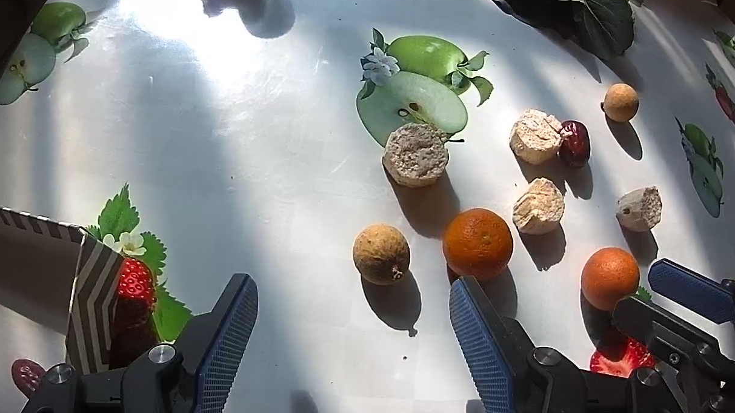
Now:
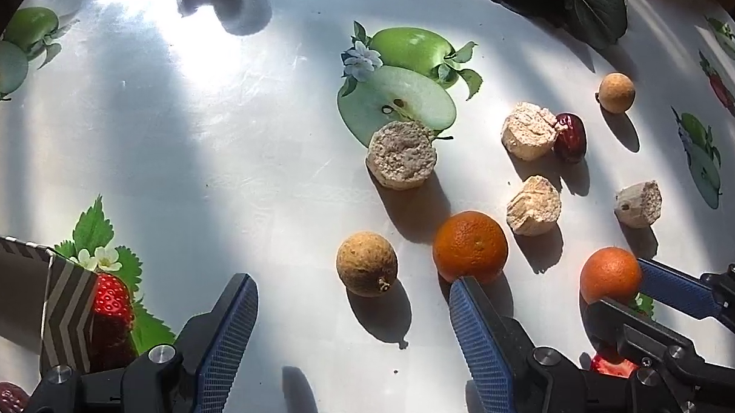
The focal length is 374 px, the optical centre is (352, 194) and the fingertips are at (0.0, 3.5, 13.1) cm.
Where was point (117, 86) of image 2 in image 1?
[145, 81]
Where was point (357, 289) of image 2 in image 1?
[372, 277]
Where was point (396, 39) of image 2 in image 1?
[413, 47]
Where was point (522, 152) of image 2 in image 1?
[528, 156]
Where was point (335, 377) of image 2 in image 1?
[347, 362]
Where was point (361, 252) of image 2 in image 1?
[377, 241]
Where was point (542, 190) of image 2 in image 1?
[546, 191]
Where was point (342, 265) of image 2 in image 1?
[359, 254]
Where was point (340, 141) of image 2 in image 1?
[359, 140]
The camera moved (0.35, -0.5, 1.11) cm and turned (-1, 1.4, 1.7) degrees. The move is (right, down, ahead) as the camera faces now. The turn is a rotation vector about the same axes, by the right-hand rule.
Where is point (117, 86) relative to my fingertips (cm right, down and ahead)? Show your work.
Match in image 1: (145, 81)
Lens distortion: too large to triangulate
Depth: about 17.4 cm
Right of the camera: about -13.2 cm
Down from the camera: about -6.0 cm
Offset = (right, down, depth) - fingertips = (-13.2, -6.0, 17.4) - (0.0, 3.5, 13.1) = (-13.2, -9.5, 4.3) cm
Between the fingers? no
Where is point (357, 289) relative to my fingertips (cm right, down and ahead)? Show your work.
Match in image 1: (372, 277)
Lens distortion: small
Without the rotation = (372, 277) rotated by (1, -1.4, -1.7) degrees = (365, 270)
Parallax in y = 270 - 289 = -19 px
Pixels from centre = 270 - 194 = 76 px
Depth = (focal length * move down - pixels from centre * move ahead) / parallax = (374 * (-0.5) - 76 * 1.11) / (-19) = (-187 - 84.36) / (-19) = -271.36 / (-19) = 14.3 cm
Right of the camera = (x - centre x) * depth / focal length = (357 - 352) * 14.3 / 374 = 0.2 cm
Down from the camera = (y - centre y) * depth / focal length = (289 - 194) * 14.3 / 374 = 3.6 cm
Offset = (right, down, depth) - fingertips = (0.2, 3.6, 14.3) - (0.0, 3.5, 13.1) = (0.2, 0.1, 1.2) cm
Between the fingers? maybe
